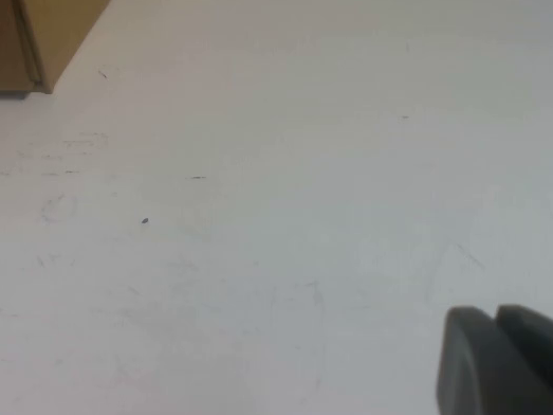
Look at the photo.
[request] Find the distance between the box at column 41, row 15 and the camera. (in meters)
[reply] I'd estimate 0.312 m.
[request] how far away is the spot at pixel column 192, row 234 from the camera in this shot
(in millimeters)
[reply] Close to 240 mm.
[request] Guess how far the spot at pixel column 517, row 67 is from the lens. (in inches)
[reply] The spot at pixel column 517, row 67 sits about 14.0 in away.
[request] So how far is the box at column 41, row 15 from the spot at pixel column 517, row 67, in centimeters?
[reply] 24.7 cm or so.
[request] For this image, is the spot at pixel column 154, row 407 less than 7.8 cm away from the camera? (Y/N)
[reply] N
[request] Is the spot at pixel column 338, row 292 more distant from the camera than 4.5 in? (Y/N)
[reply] Y
